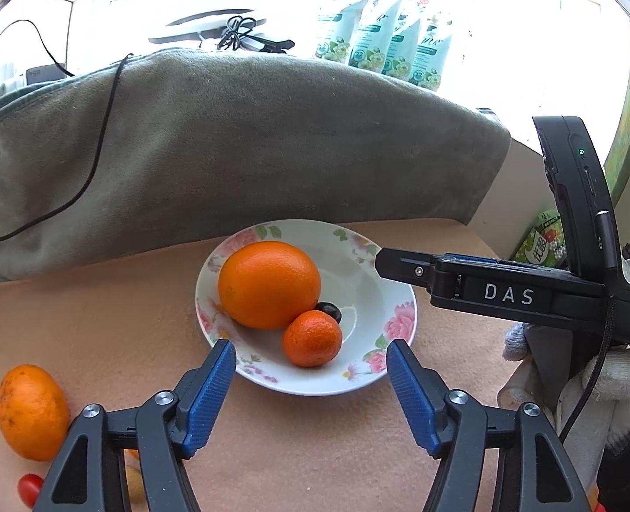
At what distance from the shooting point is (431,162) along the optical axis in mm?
298

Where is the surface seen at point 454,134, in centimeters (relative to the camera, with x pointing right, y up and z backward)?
(17.1, 15.2, -27.8)

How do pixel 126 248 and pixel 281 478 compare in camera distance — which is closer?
pixel 281 478

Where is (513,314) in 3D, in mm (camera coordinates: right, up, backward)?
(76, -21, -82)

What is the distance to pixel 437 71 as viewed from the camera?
0.375 m

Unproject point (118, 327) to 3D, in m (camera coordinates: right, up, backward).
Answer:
(-0.163, -0.057, -0.176)

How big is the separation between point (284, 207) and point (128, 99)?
0.180 m

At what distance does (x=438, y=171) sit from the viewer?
0.312 metres

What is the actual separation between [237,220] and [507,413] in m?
0.251

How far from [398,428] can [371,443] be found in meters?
0.024

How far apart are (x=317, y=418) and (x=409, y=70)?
50.9 cm

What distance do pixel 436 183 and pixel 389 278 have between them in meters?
0.234

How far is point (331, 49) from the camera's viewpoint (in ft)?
1.071

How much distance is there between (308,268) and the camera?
192 mm

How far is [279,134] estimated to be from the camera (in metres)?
0.209

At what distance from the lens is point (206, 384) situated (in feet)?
0.257

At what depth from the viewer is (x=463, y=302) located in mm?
93

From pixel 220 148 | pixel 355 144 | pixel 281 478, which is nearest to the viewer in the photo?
pixel 281 478

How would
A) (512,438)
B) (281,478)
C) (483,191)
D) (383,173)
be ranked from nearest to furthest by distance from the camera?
(512,438), (281,478), (383,173), (483,191)

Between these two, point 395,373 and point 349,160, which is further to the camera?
point 349,160

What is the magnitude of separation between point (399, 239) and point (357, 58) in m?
0.312

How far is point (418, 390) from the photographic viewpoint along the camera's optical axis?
77 mm

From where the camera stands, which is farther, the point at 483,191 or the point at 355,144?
the point at 483,191
